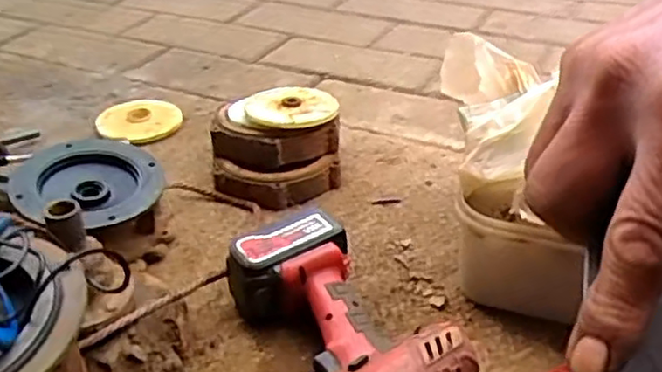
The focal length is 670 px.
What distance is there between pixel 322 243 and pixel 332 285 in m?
0.039

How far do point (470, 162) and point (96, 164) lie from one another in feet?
1.274

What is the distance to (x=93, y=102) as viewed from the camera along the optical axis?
1007 mm

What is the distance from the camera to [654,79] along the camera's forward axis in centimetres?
19.7

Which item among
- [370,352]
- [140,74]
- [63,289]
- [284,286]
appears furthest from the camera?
[140,74]

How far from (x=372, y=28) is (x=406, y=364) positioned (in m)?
0.872

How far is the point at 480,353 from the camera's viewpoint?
0.563 meters

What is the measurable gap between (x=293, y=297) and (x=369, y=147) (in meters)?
0.336

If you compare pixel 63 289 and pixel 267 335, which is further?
pixel 267 335

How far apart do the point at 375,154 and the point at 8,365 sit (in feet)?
1.912

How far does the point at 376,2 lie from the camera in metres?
1.368

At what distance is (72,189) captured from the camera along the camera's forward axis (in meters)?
0.682

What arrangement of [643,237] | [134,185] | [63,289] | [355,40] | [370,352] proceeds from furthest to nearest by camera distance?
[355,40] → [134,185] → [370,352] → [63,289] → [643,237]

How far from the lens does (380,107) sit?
3.145 ft

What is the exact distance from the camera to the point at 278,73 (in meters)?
1.064

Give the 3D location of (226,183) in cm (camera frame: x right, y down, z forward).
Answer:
(-11.9, -0.2, 76.5)

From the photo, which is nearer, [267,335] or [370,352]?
[370,352]

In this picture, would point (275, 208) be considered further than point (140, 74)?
No

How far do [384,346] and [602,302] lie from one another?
322 millimetres

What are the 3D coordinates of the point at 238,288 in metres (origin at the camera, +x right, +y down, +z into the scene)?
(-0.080, 0.089, 0.585)

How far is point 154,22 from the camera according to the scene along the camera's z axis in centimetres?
131.5

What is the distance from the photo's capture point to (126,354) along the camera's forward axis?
1.714 ft

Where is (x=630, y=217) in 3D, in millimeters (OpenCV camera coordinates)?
(89, 9, 200)
